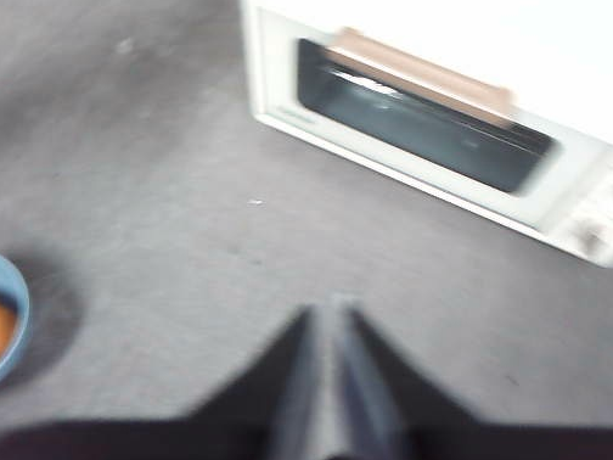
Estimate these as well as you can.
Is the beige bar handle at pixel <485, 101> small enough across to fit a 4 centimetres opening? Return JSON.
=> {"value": true}
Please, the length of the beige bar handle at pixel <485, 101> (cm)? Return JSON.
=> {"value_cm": 13.0}
